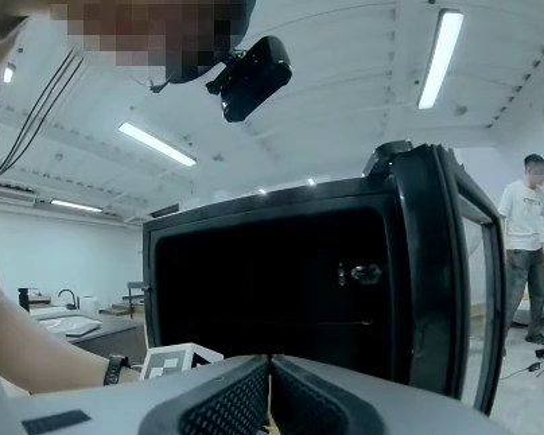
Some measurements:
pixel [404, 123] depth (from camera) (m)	2.65
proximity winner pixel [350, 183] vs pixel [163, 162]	pixel [350, 183]
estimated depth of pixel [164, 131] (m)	2.58
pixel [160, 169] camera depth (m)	3.52
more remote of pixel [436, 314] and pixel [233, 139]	pixel [233, 139]
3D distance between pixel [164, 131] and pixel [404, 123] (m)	3.37
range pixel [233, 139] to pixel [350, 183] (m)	3.07
